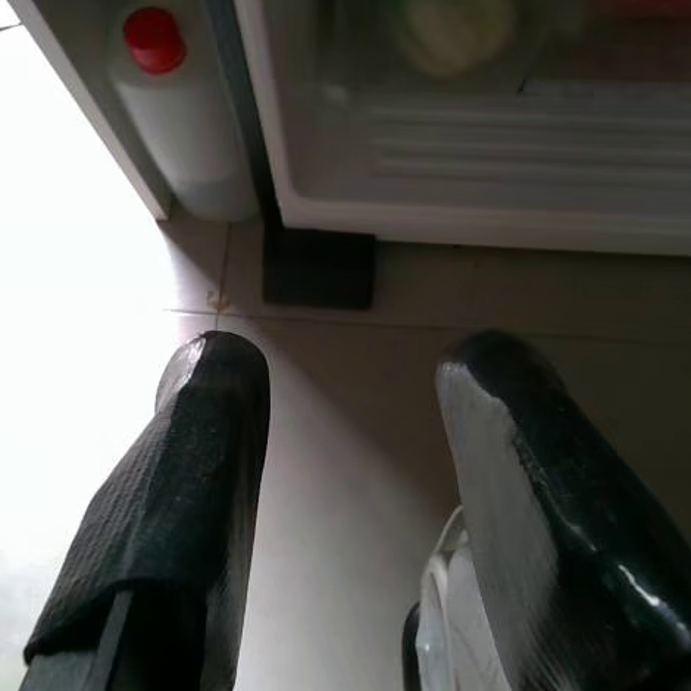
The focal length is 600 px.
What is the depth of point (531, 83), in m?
0.538
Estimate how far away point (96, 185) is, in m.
0.681
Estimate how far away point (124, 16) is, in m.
0.416
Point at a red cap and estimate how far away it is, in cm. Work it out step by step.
Pixel: (150, 30)
Edges: (130, 49), (178, 31)
Size in the image = sqrt((178 - 130)^2 + (49 - 31)^2) = 51 px
Physical size: about 3.6 cm
Depth = focal length * physical size / size in the image = 600 * 3.6 / 51 = 42.4 cm
